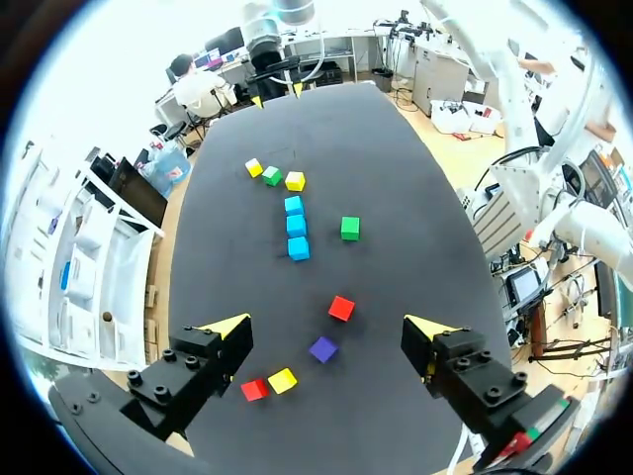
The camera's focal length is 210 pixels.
Could you estimate how far the spot at (438,361) is from the camera?
A) 0.014 m
B) 0.030 m
C) 0.064 m
C
Report the point-to-point distance between the spot at (443,351) and the spot at (333,142).
A) 0.375 m
B) 1.046 m
C) 0.743 m
D) 0.528 m
D
Which is nearer to us in this shot, the spot at (443,351) or the spot at (436,244)?
A) the spot at (436,244)
B) the spot at (443,351)
B
hey which is further back, the spot at (479,121) or the spot at (268,362)
A) the spot at (479,121)
B) the spot at (268,362)
A
how much farther is the spot at (333,142) compared to the spot at (266,392)
A) 0.230 m
B) 0.104 m
A
